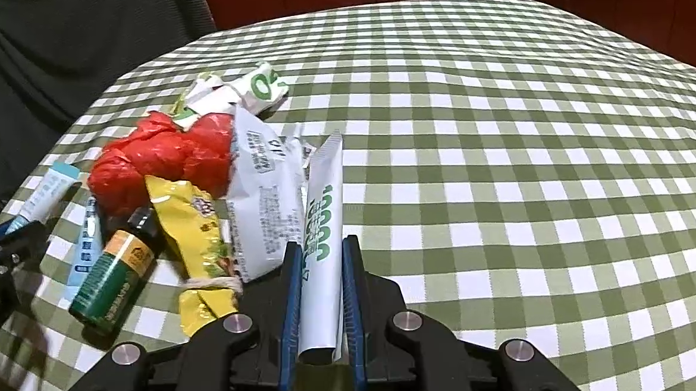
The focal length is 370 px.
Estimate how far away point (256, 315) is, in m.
0.08
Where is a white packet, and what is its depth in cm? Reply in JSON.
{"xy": [320, 314], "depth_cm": 9.6}
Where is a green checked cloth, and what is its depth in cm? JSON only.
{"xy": [551, 182], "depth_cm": 17.7}
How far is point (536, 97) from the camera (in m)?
0.24
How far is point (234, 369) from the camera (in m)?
0.07
